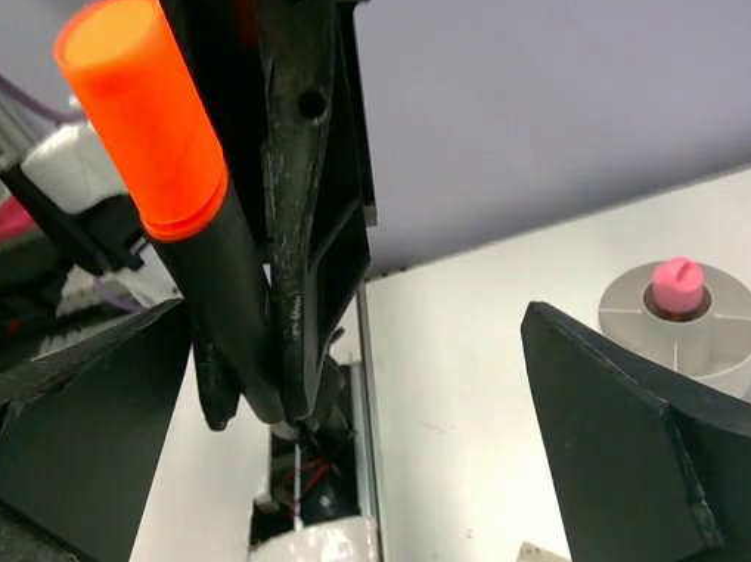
- left shift needed to align gripper with the orange cap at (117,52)? Write 1 for yes and 0 for no.
- 1
